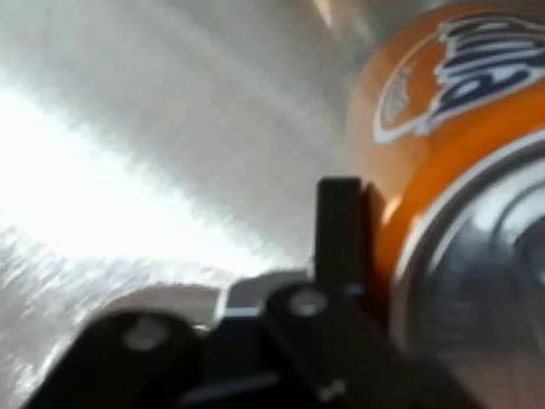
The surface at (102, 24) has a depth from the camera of 8.8 inches.
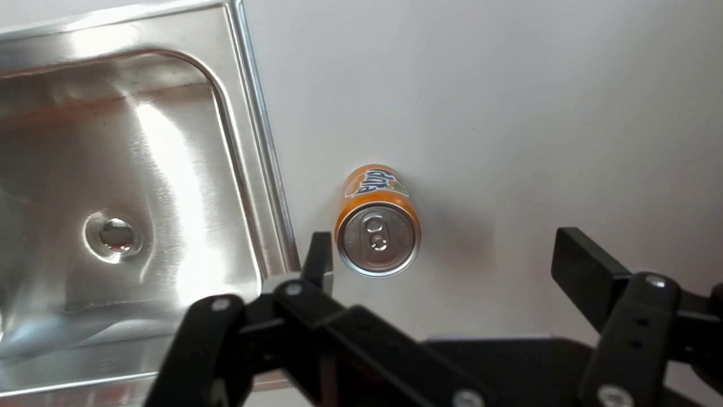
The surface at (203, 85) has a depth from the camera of 16.9 inches.
